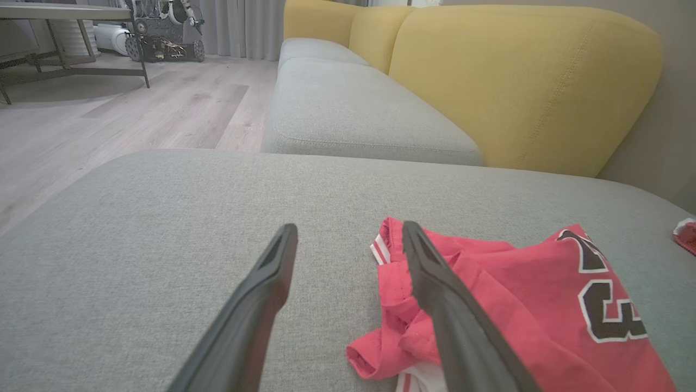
Is pixel (631, 110) or is pixel (627, 244) the farther one from the camera?
A. pixel (627, 244)
B. pixel (631, 110)
Answer:
B
Give me the depth of pixel (69, 29).
A. 417.5 cm
B. 94.1 cm
C. 198.2 cm
Answer:
C
What's nearer the camera in this picture, pixel (135, 358) or pixel (475, 117)?
A. pixel (475, 117)
B. pixel (135, 358)
Answer:
B
Estimate the camera's range to pixel (176, 324).
A. 17.9 cm
B. 36.0 cm
Answer:
A
does the camera sit more than 29 cm from pixel (376, 327)
A. Yes
B. No
Answer:
B
How far is pixel (176, 324) from pixel (376, 327)?
A. 7.2 cm
B. 14.0 cm
Answer:
B
